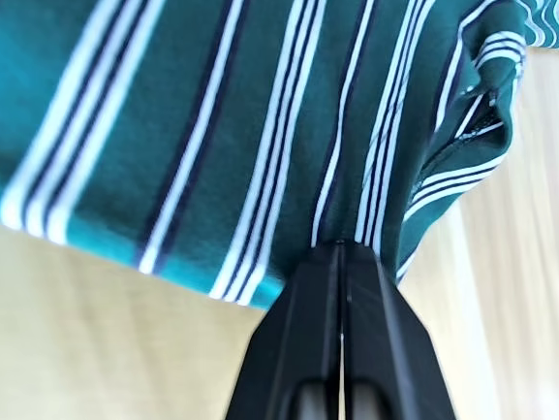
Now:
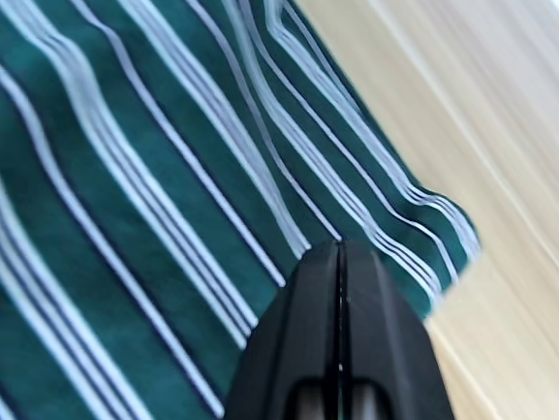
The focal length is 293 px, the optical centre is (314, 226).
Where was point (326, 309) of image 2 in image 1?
on the gripper
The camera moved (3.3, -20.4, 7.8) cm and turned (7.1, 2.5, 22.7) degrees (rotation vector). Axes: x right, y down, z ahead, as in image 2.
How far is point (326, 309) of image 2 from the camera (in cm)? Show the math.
In image 1: it moves with the camera, so can't triangulate
Estimated depth: about 6.5 cm
